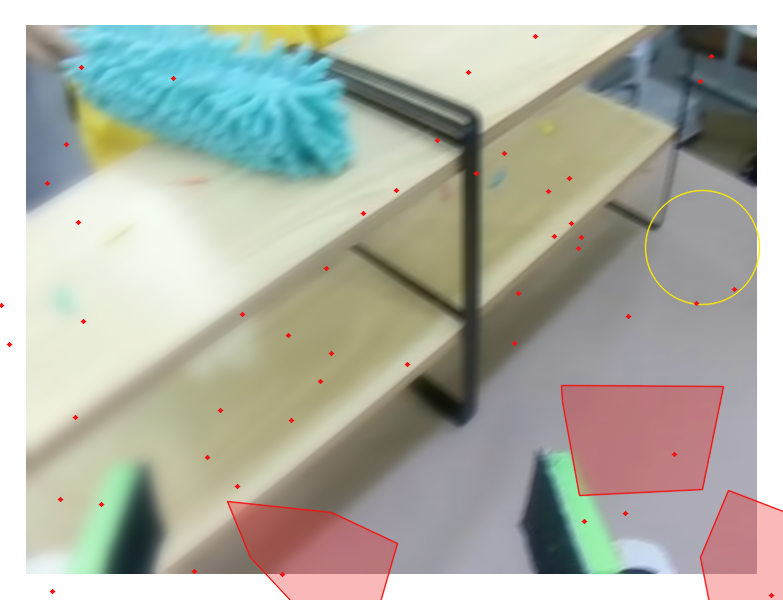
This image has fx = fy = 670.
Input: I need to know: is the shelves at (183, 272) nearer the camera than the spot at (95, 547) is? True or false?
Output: false
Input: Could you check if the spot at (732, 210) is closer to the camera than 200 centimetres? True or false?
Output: true
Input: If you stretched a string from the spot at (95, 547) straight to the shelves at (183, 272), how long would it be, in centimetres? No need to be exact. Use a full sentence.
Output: The actual distance between the spot at (95, 547) and the shelves at (183, 272) is close to 30 centimetres.
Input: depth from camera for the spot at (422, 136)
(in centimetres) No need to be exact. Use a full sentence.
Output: Along the camera's viewing axis, the spot at (422, 136) is 46 centimetres out.
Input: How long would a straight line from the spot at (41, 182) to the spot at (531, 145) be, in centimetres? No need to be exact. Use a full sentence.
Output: The real-world distance between the spot at (41, 182) and the spot at (531, 145) is approximately 220 centimetres.
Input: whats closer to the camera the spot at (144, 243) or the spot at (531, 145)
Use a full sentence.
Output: In the depth comparison of the spot at (144, 243) and the spot at (531, 145), the closer one is the spot at (144, 243).
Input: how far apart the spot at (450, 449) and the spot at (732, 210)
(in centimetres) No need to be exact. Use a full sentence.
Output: Going straight from the spot at (450, 449) to the spot at (732, 210) covers 57 centimetres.
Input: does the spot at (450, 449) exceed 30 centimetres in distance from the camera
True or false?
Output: true
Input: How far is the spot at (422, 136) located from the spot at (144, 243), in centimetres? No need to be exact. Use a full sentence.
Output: distance from the spot at (422, 136) to the spot at (144, 243) is roughly 20 centimetres
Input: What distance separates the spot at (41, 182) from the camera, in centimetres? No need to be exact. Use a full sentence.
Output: The picture puts the spot at (41, 182) at a depth of 232 centimetres.
